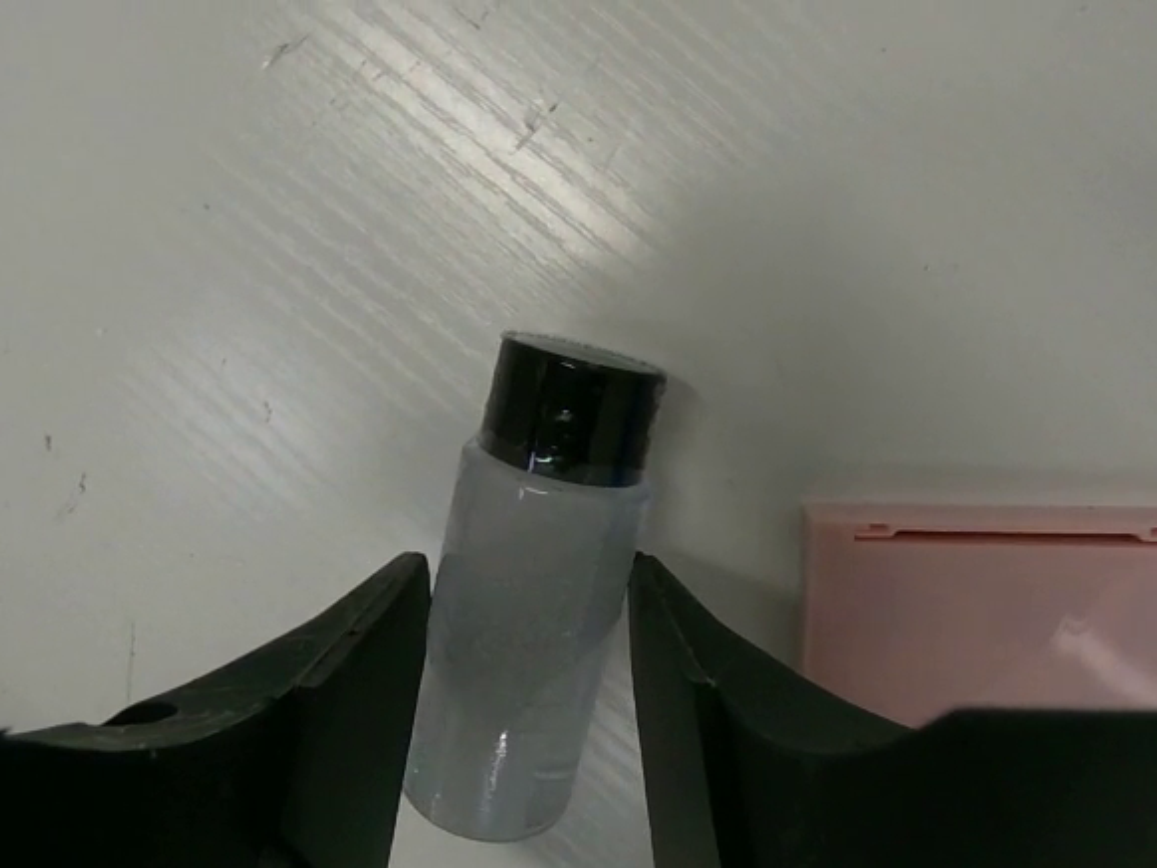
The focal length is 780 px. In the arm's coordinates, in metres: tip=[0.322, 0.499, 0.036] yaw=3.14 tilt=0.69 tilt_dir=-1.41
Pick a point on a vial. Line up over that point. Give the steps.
Vial: pixel (550, 498)
Going straight down, the gripper lands at: (526, 572)
Error right in the image ≈ 0.008 m
Error up in the image ≈ 0.019 m
Image right, in the arm's axes = (cos(yaw), sin(yaw)) = (cos(3.14), sin(3.14)) = (-1.000, 0.002)
Image up, in the arm's axes = (-sin(yaw), cos(yaw)) = (-0.002, -1.000)
Move = error right · image right + error up · image up = 0.008 · (-1.000, 0.002) + 0.019 · (-0.002, -1.000) = (-0.008, -0.019) m
Goal = tip + move = (0.322, 0.499) + (-0.008, -0.019) = (0.314, 0.480) m
Length of the move = √((-0.008)² + (-0.019)²) = 0.021 m
Lined up before the move (within 0.02 m)? 0.021 ≥ 0.02, so no
